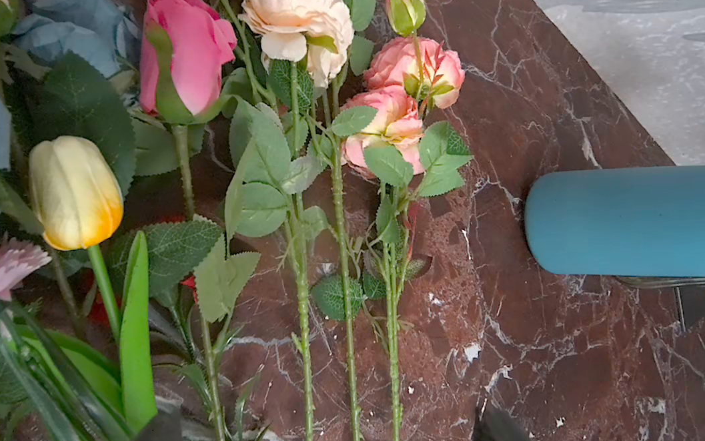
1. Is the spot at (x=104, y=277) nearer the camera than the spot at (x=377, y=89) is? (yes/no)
yes
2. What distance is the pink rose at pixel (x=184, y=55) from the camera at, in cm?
about 19.9 cm
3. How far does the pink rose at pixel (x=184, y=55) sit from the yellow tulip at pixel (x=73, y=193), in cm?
about 7.5 cm
